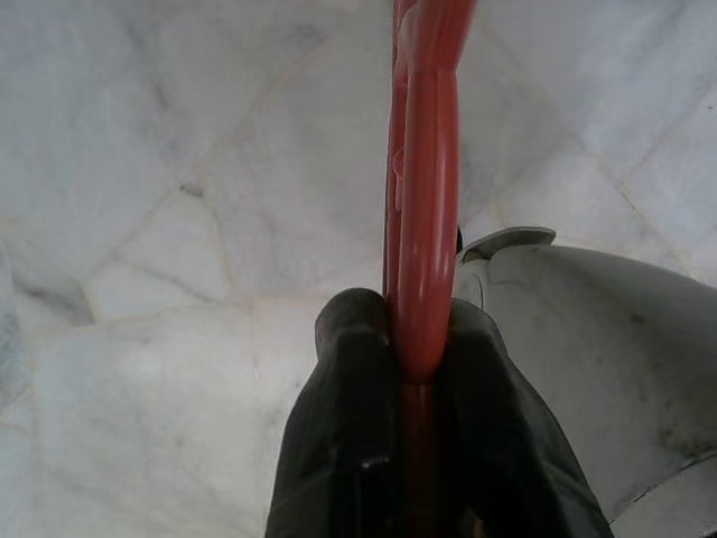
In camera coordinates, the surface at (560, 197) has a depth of 0.622 m.
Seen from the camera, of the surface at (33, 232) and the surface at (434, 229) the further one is the surface at (33, 232).
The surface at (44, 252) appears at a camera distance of 0.628 m.
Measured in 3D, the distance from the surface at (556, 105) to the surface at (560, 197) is 0.123 m.
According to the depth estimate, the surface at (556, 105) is 0.608 m from the camera.
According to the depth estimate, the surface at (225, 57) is 0.596 m from the camera.
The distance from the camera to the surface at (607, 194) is 0.625 m.
